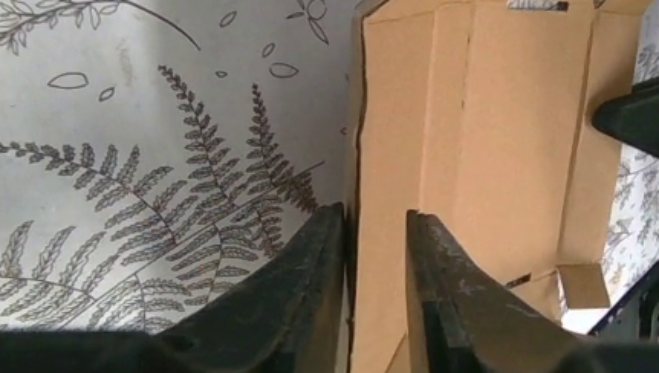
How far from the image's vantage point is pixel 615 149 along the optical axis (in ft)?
0.994

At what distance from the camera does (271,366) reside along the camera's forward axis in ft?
0.224

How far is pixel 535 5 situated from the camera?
0.823ft

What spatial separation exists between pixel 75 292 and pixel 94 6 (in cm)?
7.1

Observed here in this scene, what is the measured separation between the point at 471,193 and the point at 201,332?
19.2 cm

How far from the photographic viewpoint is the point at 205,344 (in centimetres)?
7.7

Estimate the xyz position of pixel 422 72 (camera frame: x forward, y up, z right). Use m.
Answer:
(0.218, 0.039, 0.032)

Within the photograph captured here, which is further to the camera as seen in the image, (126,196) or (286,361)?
(126,196)

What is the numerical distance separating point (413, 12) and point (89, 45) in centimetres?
10.0

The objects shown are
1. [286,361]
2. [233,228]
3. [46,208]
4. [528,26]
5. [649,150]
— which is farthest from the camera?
[649,150]

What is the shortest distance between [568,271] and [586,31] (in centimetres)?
11.9

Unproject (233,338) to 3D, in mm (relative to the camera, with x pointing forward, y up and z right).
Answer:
(79, -18, -11)

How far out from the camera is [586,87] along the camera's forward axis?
0.924 ft

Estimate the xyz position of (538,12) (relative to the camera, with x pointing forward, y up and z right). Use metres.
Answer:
(0.253, 0.070, 0.084)

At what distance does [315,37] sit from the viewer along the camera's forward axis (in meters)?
0.196

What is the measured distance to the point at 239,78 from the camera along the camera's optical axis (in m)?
0.183

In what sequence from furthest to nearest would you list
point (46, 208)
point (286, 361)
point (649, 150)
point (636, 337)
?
point (636, 337) → point (649, 150) → point (46, 208) → point (286, 361)

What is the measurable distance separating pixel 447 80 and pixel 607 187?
0.420 feet

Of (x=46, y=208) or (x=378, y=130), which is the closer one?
(x=46, y=208)

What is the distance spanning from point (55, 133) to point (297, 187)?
0.074m

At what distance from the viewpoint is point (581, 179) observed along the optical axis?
301 millimetres

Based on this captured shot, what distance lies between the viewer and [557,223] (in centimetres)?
30.7

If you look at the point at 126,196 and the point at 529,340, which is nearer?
the point at 529,340
